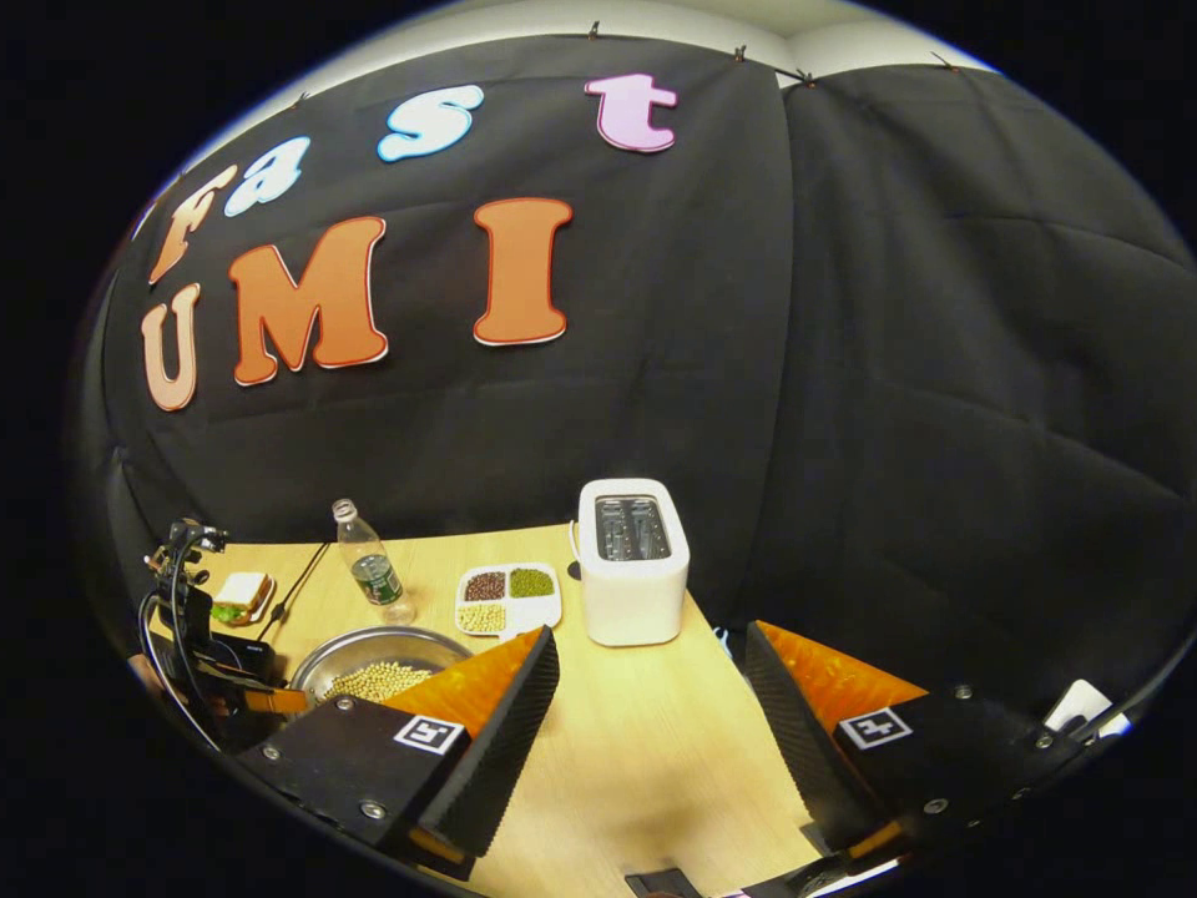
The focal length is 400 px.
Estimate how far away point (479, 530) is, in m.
0.788
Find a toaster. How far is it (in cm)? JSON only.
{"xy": [632, 561], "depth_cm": 40.9}
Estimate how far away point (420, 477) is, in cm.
68.2
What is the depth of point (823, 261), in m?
0.627
